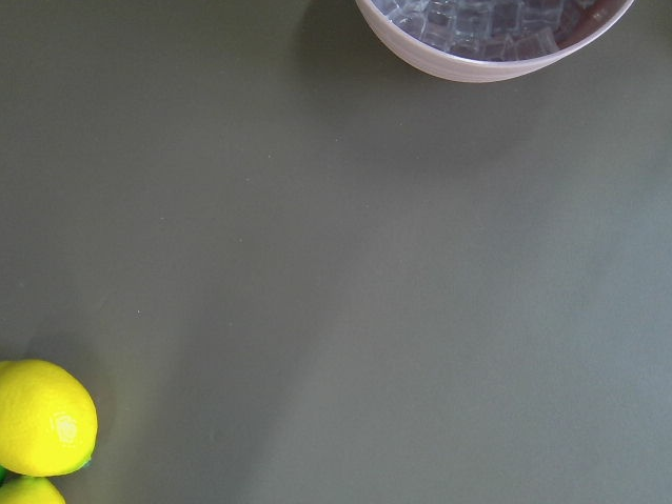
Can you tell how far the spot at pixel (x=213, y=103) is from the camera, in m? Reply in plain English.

0.39 m.

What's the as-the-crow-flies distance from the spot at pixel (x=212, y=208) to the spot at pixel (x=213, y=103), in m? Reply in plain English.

Around 0.08 m, point to point.

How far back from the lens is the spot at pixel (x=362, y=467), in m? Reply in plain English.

Approximately 0.37 m.

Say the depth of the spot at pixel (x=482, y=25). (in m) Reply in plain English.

I'd say 0.33 m.

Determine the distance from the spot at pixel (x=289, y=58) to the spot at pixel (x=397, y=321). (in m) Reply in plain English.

That's roughly 0.23 m.

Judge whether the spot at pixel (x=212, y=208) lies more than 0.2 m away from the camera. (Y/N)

Y.

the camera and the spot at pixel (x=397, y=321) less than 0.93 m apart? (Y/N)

Y.

